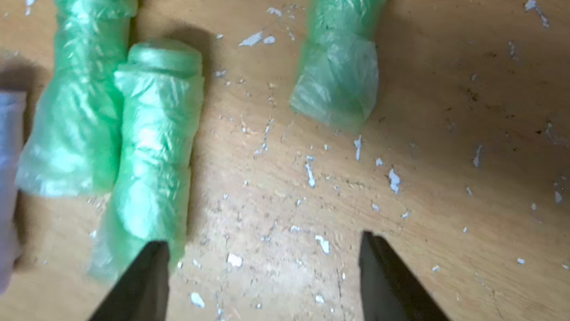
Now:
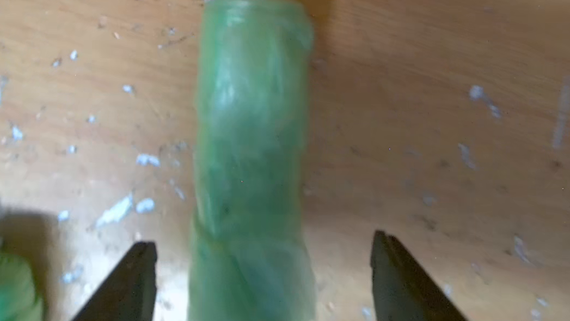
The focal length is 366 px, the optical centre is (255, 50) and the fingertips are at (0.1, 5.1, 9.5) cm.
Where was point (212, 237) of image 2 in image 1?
[317, 45]
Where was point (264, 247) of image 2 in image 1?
[349, 53]
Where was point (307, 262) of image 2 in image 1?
[379, 72]
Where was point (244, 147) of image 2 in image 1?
out of view
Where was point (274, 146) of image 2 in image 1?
out of view
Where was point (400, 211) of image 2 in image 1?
[450, 81]
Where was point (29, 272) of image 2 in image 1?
[201, 57]
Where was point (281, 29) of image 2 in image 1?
out of view
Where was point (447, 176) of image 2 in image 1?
[494, 63]
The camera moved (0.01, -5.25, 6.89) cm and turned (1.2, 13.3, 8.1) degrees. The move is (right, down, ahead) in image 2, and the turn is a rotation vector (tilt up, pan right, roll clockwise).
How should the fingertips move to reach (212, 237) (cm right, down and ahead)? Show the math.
In image 1: (317, 45)
Lens distortion: small
Corrected for the turn = (317, 45) rotated by (-1.2, -13.3, -8.1) degrees = (231, 50)
Disparity in y = 50 − 237 = -187 px
Pixels from centre = 50 − 50 = 0 px
Depth = (focal length × move down − pixels from centre × move ahead) ÷ disparity = (366 × (-5.25) − 0 × 6.89) ÷ (-187) = (-1921.5 − 0) ÷ (-187) = -1921.5 ÷ (-187) = 10.3 cm
Right of the camera ≈ -1.2 cm
Down from the camera ≈ 4.9 cm
Offset = (right, down, depth) − fingertips = (-1.2, 4.9, 10.3) − (0.1, 5.1, 9.5) = (-1.3, -0.2, 0.8) cm
Is that point where the fingertips would close? maybe
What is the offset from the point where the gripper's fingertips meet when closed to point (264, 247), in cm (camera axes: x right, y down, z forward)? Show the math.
In image 1: (349, 53)
Lens distortion: small
Corrected for the turn = (349, 53) rotated by (-1.2, -13.3, -8.1) degrees = (262, 53)
Disparity in y = 53 − 247 = -194 px
Pixels from centre = 53 − 50 = 3 px
Depth = (focal length × move down − pixels from centre × move ahead) ÷ disparity = (366 × (-5.25) − 3 × 6.89) ÷ (-194) = (-1921.5 − 20.67) ÷ (-194) = -1942.17 ÷ (-194) = 10.0 cm
Right of the camera ≈ 0.2 cm
Down from the camera ≈ 5.0 cm
Offset = (right, down, depth) − fingertips = (0.2, 5.0, 10.0) − (0.1, 5.1, 9.5) = (0.1, -0.1, 0.5) cm
Is that point where the fingertips would close? yes
